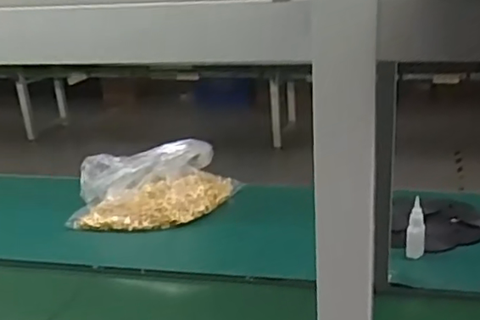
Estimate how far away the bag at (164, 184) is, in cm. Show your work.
Edge pixels: (71, 216), (241, 185)
Physical size ≈ 35.1 cm
Apparent size = √((241 − 71)² + (216 − 185)²) = 173 px
Focal length ≈ 590 px
Depth = focal length × physical size ÷ apparent size = 590 × 35.1 ÷ 173 = 119.7 cm
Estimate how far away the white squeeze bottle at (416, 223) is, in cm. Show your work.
Edge pixels: (417, 195), (414, 259)
Physical size ≈ 10.8 cm
Apparent size = √((417 − 414)² + (259 − 195)²) = 64 px
Depth = focal length × physical size ÷ apparent size = 590 × 10.8 ÷ 64 = 99.6 cm
